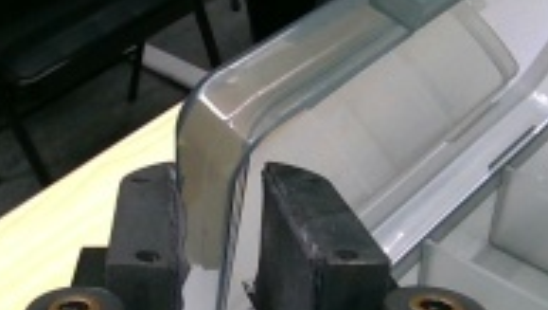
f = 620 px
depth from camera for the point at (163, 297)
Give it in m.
0.077 m.
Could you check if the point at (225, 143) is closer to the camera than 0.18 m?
Yes.
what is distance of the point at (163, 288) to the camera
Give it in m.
0.076 m.
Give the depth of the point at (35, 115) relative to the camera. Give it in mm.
1601 mm.
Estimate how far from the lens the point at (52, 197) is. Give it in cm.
35.4 cm.
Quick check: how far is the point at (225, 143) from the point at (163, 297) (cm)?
2.6 cm.
